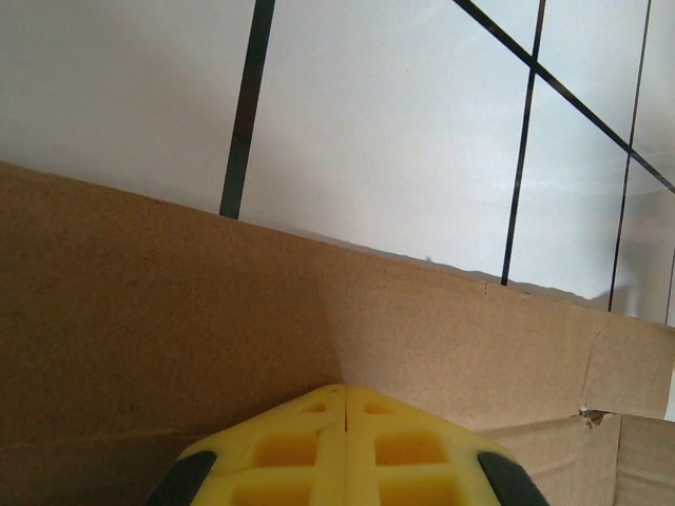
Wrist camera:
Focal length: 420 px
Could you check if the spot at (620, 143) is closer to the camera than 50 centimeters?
Yes
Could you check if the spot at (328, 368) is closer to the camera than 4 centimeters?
No
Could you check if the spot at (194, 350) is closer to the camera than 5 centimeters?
No
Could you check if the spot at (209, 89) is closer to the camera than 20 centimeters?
Yes
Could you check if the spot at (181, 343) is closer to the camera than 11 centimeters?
Yes
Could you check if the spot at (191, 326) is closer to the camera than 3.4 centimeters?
No
